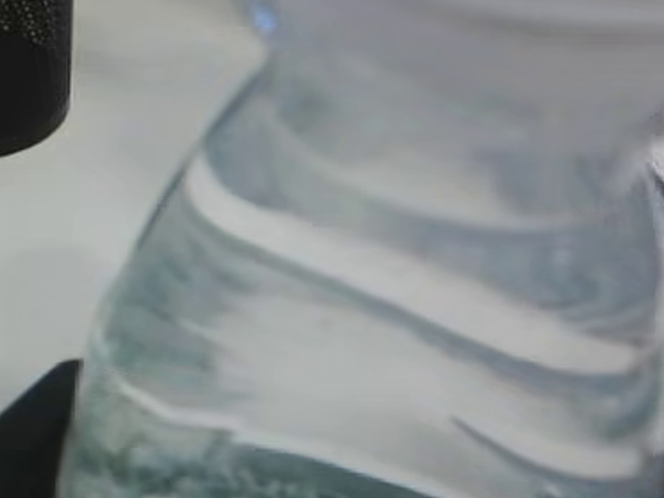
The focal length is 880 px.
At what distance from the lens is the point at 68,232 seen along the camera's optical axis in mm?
261

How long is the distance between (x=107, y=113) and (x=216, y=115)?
0.040 metres

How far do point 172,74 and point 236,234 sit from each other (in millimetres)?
114

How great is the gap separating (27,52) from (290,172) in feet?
0.296

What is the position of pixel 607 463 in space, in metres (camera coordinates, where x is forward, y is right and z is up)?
(0.101, 0.031, -0.024)

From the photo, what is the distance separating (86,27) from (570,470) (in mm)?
300

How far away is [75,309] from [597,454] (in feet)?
0.553

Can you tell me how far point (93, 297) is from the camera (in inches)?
9.59

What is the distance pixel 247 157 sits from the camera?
29.3cm

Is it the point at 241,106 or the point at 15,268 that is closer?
the point at 15,268

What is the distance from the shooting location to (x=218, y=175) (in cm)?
28.2

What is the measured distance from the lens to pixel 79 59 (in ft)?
1.098

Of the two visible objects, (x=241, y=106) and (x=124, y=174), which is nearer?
(x=124, y=174)

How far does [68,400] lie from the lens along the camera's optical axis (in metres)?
0.105

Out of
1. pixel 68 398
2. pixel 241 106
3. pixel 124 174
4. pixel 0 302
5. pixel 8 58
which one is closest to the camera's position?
pixel 68 398

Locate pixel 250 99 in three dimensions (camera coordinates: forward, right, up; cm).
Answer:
(32.9, -3.1, 5.7)

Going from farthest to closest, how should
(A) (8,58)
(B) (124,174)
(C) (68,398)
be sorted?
(B) (124,174), (A) (8,58), (C) (68,398)

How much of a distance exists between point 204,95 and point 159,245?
0.101m

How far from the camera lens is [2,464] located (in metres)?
0.091

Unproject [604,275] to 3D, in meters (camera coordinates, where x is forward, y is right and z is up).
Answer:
(0.292, 0.089, -0.009)

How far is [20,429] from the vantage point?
98 millimetres

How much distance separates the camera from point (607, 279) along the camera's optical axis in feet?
0.957
